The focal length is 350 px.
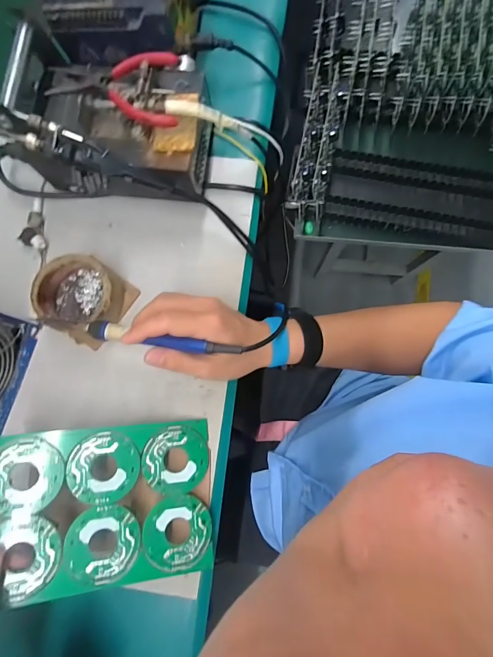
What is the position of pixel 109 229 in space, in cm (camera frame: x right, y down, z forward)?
(-16.3, -11.7, 41.5)

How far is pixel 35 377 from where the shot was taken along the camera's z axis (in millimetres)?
397

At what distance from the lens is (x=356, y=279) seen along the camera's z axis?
1075 millimetres

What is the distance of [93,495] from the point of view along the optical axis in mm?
343

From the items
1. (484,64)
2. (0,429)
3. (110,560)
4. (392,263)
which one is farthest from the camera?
(392,263)

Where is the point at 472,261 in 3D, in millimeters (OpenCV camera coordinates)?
(738, -218, 1139)

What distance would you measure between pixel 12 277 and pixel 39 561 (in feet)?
0.998

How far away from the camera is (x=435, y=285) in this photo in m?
1.226

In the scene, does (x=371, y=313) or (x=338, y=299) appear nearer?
(x=371, y=313)

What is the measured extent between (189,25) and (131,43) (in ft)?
0.251

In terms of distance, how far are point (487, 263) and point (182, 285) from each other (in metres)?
1.118

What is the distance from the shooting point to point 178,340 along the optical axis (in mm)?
319

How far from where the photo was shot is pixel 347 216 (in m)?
0.662

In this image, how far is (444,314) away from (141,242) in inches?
13.66

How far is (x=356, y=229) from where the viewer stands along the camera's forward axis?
68.0 cm

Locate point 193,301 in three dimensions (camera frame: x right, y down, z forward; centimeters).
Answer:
(-5.0, -2.5, 32.7)

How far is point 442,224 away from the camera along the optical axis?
66.0 centimetres

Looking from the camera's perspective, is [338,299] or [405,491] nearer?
[405,491]

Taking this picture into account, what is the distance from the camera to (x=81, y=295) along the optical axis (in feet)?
1.329

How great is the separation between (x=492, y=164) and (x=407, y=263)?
321 mm

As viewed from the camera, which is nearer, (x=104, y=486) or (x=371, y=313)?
(x=104, y=486)

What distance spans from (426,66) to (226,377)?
641 mm

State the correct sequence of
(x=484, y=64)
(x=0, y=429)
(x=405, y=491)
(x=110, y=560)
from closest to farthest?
(x=405, y=491)
(x=110, y=560)
(x=0, y=429)
(x=484, y=64)
